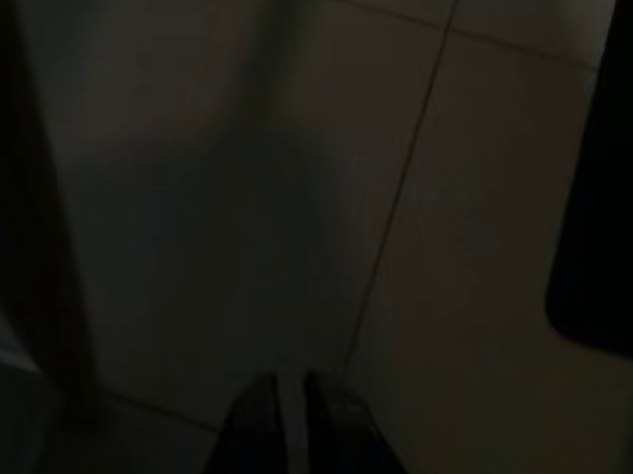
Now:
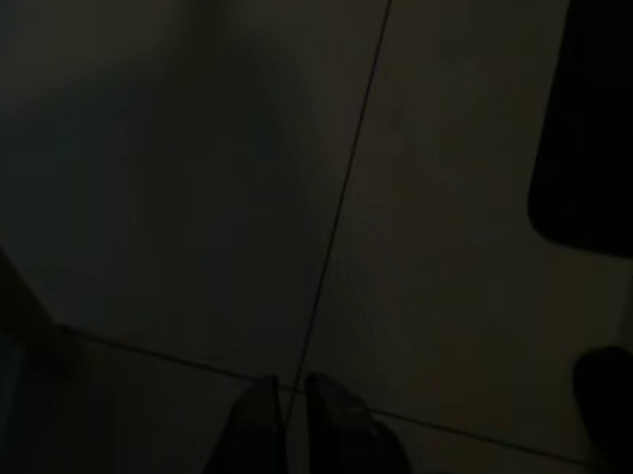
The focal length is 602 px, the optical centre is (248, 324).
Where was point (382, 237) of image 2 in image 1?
[408, 322]
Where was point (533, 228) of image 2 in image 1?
[550, 325]
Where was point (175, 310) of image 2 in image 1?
[204, 377]
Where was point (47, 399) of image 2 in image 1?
[66, 457]
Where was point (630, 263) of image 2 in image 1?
out of view
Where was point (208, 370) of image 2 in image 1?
hidden
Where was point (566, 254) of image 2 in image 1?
[580, 353]
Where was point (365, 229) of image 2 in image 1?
[393, 313]
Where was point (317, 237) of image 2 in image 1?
[347, 317]
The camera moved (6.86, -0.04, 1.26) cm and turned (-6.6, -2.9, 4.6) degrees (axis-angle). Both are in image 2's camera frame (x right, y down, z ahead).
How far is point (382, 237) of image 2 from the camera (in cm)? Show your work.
Match in image 1: (408, 322)
Lens distortion: small
With the camera's turn undone = (408, 322) rotated by (6.6, 2.9, -4.6) degrees = (439, 237)
Disparity in x = 439 - 382 = 57 px
Pixels from centre = 439 - 248 = 191 px
Depth = (focal length * move right - pixels from centre * move ahead) / disparity = (602 * 6.86 - 191 * 1.26) / 57 = (4129.72 - 240.66) / 57 = 3889.06 / 57 = 68.2 cm
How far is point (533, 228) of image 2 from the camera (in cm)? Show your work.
Match in image 1: (550, 325)
Lens distortion: small
With the camera's turn undone = (550, 325) rotated by (6.6, 2.9, -4.6) degrees = (588, 228)
Disparity in x = 588 - 533 = 55 px
Pixels from centre = 588 - 248 = 340 px
Depth = (focal length * move right - pixels from centre * move ahead) / disparity = (602 * 6.86 - 340 * 1.26) / 55 = (4129.72 - 428.4) / 55 = 3701.32 / 55 = 67.3 cm
